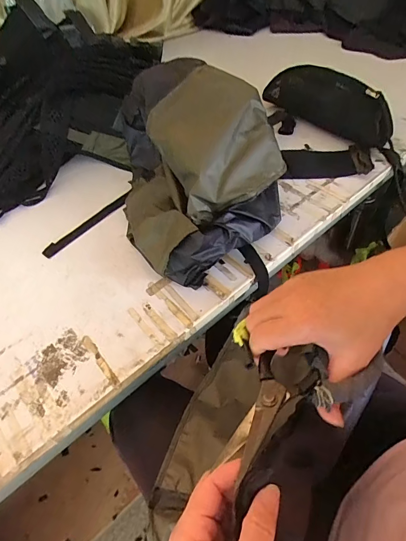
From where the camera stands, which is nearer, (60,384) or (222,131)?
(60,384)

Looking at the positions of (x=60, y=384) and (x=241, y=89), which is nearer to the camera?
(x=60, y=384)

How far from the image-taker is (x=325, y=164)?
0.657 meters

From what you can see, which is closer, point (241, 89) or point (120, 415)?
point (120, 415)

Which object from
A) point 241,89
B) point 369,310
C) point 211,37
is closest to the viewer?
point 369,310

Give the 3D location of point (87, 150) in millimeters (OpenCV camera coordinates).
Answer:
(-224, -233, 665)

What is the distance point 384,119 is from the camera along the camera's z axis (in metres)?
0.623

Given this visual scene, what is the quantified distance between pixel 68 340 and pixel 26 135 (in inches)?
15.95

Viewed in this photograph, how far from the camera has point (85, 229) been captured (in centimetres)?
58.1

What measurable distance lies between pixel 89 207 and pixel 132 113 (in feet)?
0.595

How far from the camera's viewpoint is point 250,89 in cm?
53.4

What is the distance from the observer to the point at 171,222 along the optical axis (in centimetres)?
47.8

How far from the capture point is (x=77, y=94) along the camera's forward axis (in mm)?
636

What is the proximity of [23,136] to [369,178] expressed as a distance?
622mm

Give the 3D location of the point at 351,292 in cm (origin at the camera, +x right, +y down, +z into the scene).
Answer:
(12.0, 1.8, 27.7)

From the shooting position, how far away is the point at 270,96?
769mm

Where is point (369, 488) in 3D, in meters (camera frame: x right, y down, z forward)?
(0.161, 0.212, 0.334)

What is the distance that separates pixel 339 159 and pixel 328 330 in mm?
493

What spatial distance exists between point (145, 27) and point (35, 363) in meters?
0.941

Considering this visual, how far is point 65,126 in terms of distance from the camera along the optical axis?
63.4cm

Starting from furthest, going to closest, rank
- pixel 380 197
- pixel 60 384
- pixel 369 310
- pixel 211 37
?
pixel 211 37, pixel 380 197, pixel 60 384, pixel 369 310

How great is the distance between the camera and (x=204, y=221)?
0.495 meters

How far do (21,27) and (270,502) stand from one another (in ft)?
3.146
